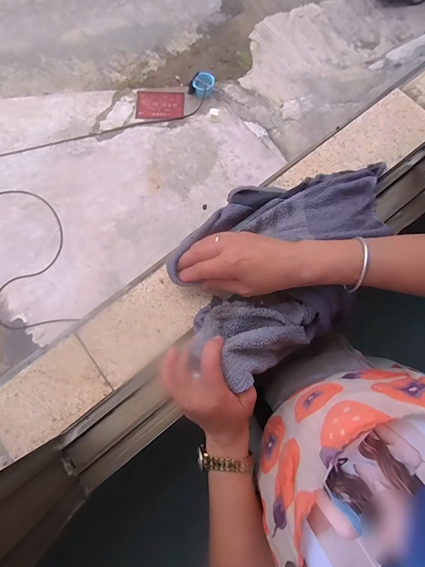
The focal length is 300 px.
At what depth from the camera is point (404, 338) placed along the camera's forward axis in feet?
4.976

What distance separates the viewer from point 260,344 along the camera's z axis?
1.118ft

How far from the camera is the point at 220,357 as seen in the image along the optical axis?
0.309 meters

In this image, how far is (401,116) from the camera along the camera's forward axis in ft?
1.504

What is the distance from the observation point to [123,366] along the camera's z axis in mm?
390

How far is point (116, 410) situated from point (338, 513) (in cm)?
26.4

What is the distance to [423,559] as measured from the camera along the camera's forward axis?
169 millimetres

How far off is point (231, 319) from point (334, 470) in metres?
0.173

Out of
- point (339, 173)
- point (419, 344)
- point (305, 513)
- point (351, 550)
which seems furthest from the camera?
point (419, 344)

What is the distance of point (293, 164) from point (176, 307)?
0.274m

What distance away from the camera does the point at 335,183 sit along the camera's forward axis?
1.391 ft

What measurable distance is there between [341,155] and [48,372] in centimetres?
50.9

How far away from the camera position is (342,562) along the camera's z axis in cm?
19.3

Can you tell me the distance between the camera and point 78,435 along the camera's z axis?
0.372 m

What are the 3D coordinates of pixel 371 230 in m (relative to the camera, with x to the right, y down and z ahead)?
(0.212, -0.071, 0.401)

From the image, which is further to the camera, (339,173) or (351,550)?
(339,173)

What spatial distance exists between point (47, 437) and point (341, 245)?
418mm

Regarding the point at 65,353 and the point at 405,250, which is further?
the point at 65,353

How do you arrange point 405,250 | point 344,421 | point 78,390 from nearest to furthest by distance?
point 344,421
point 405,250
point 78,390

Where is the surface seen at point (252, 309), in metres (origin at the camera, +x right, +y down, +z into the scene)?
(0.047, 0.031, 0.353)

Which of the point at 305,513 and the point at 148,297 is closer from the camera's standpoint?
the point at 305,513

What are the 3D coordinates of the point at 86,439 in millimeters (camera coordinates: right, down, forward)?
(-156, 192, 371)

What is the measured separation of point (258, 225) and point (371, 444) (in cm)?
27.0
